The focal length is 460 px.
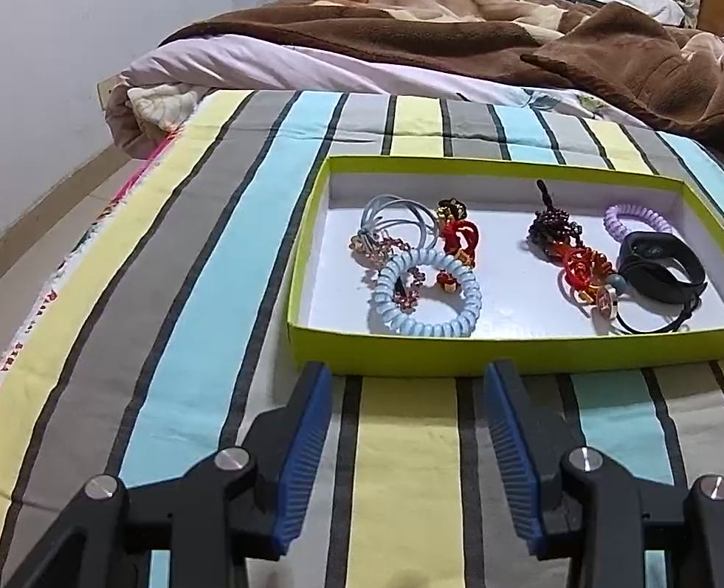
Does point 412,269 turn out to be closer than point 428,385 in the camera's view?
No

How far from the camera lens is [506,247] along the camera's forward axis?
0.27m

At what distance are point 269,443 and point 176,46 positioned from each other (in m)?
0.76

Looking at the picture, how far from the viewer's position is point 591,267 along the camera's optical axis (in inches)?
9.81

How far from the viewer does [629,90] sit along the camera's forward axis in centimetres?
56.8

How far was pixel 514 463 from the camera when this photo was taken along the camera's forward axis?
0.09m

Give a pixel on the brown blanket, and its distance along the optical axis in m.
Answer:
(671, 72), 0.547 m

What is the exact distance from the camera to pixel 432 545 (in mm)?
156

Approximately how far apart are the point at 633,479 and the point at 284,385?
0.17 m

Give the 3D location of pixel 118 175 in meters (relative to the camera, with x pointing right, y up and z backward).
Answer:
(-0.831, 0.378, -1.337)

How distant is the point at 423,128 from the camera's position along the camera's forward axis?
38.6 centimetres

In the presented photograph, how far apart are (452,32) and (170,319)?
724mm

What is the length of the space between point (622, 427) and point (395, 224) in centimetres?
18.4

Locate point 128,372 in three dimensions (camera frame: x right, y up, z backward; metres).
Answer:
(-0.120, -0.042, -0.209)

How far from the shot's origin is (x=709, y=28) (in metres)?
1.47

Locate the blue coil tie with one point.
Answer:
[423,297]

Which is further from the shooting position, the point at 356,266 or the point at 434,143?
the point at 434,143

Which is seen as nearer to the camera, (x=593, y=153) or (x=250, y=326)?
(x=250, y=326)

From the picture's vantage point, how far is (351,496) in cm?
17.1
